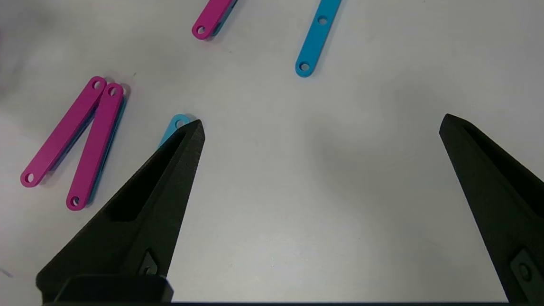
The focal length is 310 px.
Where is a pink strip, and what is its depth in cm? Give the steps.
Pixel: (82, 107)
Edges: (25, 186), (103, 79)
Size in pixels = √((103 − 25)² + (186 − 79)²) = 132 px
Physical size ≈ 12.9 cm
Distance = focal length × physical size ÷ size in pixels = 310 × 12.9 ÷ 132 = 30.3 cm
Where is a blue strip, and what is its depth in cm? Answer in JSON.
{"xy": [312, 48], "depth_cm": 29.6}
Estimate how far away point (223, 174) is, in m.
0.291
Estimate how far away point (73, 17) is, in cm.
34.3
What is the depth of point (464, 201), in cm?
26.3
